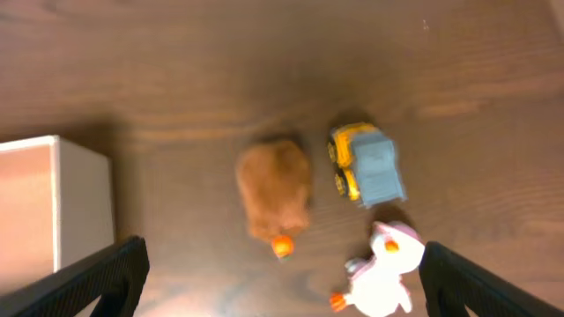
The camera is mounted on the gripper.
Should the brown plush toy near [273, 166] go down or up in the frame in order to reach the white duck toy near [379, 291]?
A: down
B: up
A

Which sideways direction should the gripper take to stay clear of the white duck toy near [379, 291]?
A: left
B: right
A

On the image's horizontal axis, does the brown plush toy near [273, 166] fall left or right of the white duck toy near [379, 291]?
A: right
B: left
B

